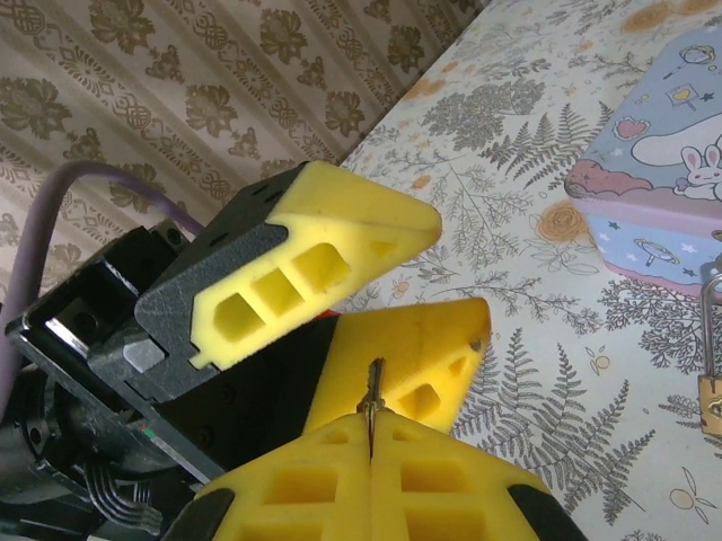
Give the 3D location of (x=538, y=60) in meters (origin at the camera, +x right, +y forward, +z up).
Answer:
(0.187, 0.468, 0.225)

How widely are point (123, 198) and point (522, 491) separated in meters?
0.620

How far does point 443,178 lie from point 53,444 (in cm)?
38.4

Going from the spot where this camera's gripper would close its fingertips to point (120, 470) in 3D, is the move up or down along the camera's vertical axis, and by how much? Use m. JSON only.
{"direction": "down", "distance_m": 0.029}

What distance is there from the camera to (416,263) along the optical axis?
1.291 ft

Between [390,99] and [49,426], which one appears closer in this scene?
[49,426]

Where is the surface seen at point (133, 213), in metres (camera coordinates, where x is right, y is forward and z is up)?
(-0.305, 0.579, 0.075)

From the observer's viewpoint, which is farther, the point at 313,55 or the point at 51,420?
the point at 313,55

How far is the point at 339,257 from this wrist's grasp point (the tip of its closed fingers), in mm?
41

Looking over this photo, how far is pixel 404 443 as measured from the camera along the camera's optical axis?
0.251 ft

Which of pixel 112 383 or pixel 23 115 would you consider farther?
pixel 23 115

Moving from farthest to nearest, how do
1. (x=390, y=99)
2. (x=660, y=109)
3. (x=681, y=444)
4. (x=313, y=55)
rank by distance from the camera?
(x=390, y=99) > (x=313, y=55) > (x=660, y=109) > (x=681, y=444)

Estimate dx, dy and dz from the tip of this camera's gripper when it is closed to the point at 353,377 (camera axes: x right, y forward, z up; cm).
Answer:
(-0.4, 3.5, 0.5)

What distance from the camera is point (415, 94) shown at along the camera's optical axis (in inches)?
23.59

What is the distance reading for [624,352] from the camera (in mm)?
243

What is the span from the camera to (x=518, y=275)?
0.318 metres

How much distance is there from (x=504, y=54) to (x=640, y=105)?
12.74 inches

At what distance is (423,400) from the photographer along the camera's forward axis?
12.2 centimetres

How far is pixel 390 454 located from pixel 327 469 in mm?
11

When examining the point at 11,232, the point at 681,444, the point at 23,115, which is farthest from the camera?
the point at 11,232

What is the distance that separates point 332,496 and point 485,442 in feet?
0.706

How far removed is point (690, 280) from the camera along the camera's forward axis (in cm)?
22.8

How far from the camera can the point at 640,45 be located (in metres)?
0.383

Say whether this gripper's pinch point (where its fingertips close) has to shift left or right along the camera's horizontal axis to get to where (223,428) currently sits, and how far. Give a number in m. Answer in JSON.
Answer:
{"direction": "left", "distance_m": 0.041}

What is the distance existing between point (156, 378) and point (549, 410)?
220 mm

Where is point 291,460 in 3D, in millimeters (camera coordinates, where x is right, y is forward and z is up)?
(-12, 72, -31)

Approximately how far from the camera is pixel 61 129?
20.21 inches
